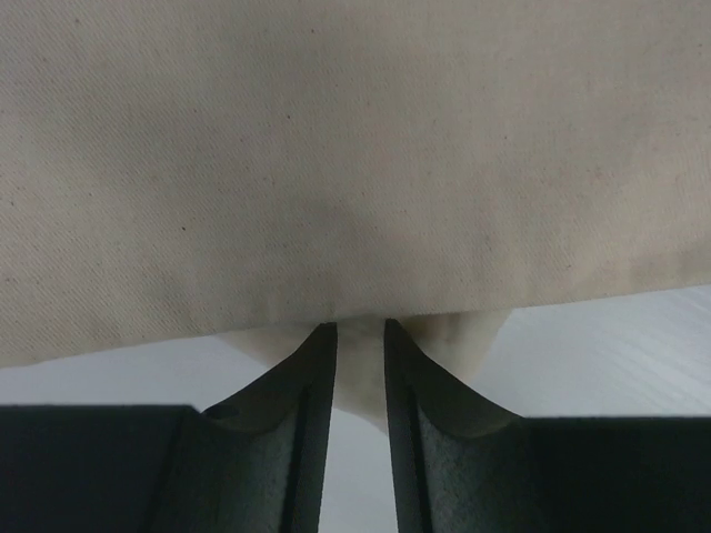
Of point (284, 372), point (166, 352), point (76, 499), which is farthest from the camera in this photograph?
point (166, 352)

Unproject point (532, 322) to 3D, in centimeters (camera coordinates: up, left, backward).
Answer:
(-2.5, -8.1, -20.5)

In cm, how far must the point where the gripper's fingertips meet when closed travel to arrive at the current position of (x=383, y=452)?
12.8

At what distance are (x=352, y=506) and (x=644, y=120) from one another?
0.253 m

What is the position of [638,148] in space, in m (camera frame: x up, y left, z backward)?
(0.032, -0.073, -0.113)

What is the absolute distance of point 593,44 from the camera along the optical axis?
0.108 meters

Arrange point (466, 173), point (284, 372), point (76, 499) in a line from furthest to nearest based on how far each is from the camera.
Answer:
point (466, 173), point (284, 372), point (76, 499)

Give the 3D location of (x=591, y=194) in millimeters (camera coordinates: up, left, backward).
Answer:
(20, -62, -116)

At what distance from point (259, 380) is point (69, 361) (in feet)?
0.649

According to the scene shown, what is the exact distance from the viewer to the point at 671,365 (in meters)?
0.211

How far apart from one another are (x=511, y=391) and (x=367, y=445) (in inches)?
3.36

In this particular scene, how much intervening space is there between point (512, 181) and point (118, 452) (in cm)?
10.9

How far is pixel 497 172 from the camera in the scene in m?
0.116

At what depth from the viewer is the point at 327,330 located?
131 millimetres

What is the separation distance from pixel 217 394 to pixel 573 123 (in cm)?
21.0

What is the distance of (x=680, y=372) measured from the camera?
212mm

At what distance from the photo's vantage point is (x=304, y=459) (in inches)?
2.64

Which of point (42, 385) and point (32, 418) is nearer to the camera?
point (32, 418)

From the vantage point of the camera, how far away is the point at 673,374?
0.698 feet

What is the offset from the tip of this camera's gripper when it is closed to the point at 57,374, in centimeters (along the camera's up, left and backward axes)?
(-3.7, 16.7, -8.7)

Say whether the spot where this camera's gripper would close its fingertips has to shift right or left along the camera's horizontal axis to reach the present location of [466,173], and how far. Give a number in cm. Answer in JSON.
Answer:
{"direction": "right", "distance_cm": 2.9}

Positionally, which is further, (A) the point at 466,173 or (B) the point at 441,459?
(A) the point at 466,173

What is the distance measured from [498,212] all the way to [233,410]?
0.274ft

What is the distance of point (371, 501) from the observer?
10.33 inches

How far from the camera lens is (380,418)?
0.619 feet

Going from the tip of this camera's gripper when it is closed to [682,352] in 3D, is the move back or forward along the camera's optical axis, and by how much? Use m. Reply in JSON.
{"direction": "forward", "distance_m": 0.058}
